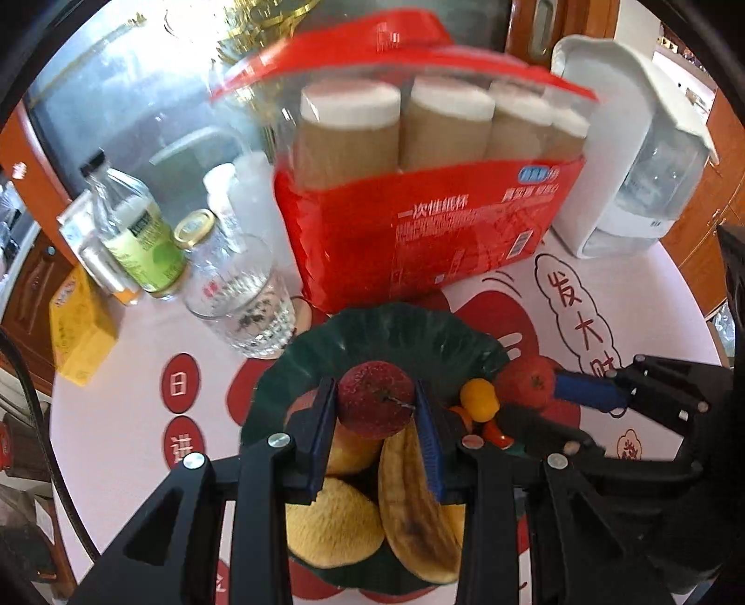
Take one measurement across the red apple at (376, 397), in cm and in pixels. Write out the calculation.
Actual size ≈ 3.2 cm
Edge pixels: (376, 361), (376, 439)
Apparent size = 439 - 361 = 78 px
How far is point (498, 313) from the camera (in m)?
0.273
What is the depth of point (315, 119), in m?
0.114
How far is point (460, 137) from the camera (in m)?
0.142
